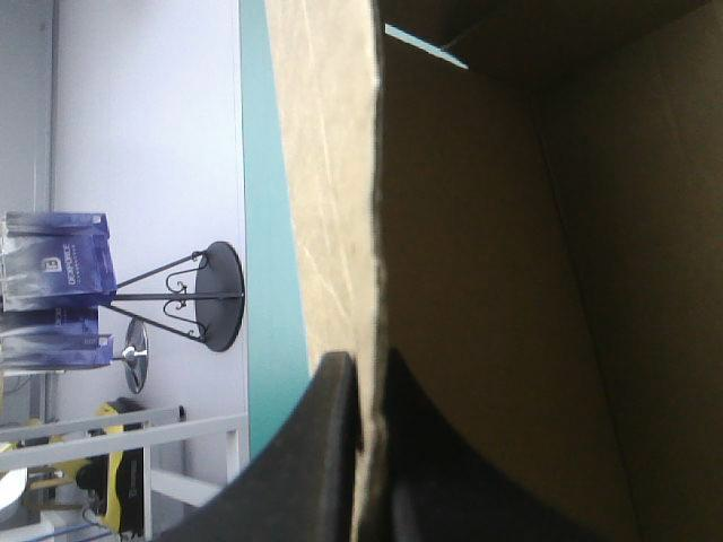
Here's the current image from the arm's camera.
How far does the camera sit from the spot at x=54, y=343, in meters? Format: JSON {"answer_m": 2.764}
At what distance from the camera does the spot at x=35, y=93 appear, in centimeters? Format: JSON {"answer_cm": 460.9}
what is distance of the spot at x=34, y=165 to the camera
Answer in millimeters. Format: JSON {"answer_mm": 4584}
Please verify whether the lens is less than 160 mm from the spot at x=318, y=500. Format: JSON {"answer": true}
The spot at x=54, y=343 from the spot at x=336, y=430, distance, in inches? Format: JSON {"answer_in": 121.8}
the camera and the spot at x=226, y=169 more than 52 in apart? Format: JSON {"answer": true}
